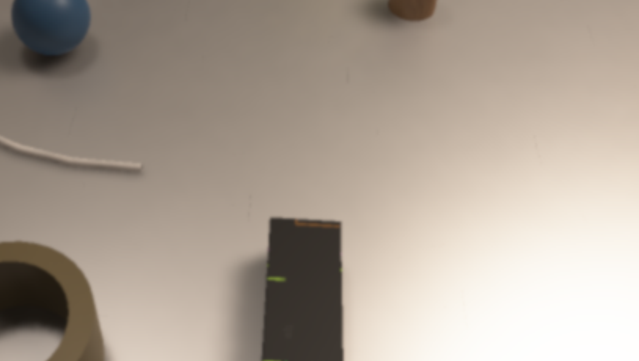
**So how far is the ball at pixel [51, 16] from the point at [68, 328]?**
265mm

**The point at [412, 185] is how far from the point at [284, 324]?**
166mm

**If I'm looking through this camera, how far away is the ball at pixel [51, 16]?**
589mm

